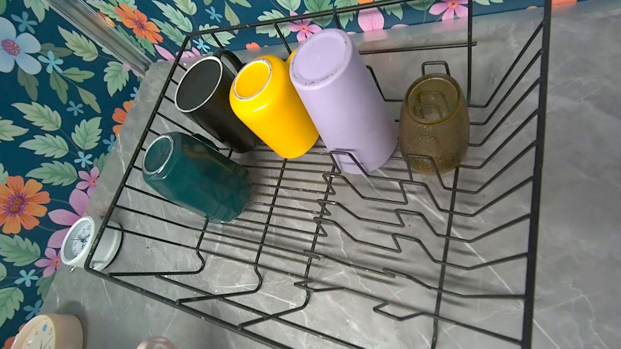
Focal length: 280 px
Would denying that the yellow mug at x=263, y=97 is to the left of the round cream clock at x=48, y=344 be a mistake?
no
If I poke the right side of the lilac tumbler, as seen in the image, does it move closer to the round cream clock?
yes
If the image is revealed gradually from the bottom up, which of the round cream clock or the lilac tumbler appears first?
the round cream clock
